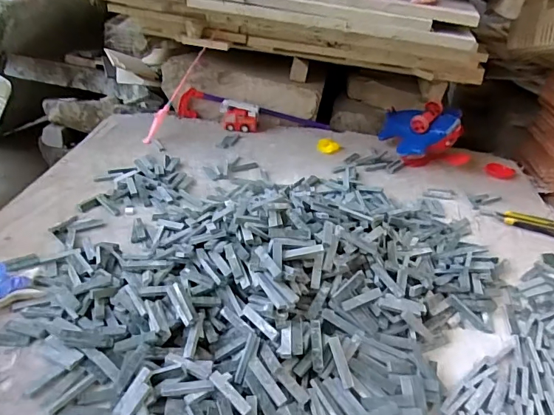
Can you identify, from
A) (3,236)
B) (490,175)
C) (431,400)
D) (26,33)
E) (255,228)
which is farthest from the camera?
(26,33)

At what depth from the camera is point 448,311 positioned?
0.667 m

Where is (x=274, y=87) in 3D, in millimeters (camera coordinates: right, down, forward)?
(-7, -303, 1109)

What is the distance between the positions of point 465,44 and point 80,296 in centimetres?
78.0

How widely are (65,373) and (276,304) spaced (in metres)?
0.276

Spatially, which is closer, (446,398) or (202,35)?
(446,398)

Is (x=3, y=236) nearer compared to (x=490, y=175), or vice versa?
(x=3, y=236)

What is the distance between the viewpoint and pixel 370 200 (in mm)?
889

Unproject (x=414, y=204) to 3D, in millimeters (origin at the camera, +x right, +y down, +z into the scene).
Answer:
(278, -5, 891)

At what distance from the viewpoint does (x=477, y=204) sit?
91.2 cm

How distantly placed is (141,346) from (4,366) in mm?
169

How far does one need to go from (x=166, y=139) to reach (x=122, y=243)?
0.376 metres

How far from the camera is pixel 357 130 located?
3.902ft

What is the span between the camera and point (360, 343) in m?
0.585

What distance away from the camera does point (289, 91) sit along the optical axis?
1108 mm

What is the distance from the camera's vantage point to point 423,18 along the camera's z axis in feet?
2.682

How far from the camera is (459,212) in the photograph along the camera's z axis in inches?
35.15

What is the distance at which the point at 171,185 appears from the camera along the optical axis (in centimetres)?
88.4

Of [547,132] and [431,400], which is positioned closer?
[431,400]

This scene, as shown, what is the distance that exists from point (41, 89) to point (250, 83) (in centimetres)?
99.4

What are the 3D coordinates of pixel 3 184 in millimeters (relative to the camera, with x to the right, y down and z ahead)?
(-966, -80, 1551)

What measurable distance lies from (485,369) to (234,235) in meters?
0.400

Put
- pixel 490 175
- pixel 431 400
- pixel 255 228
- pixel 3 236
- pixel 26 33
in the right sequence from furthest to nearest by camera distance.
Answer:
1. pixel 26 33
2. pixel 490 175
3. pixel 3 236
4. pixel 255 228
5. pixel 431 400
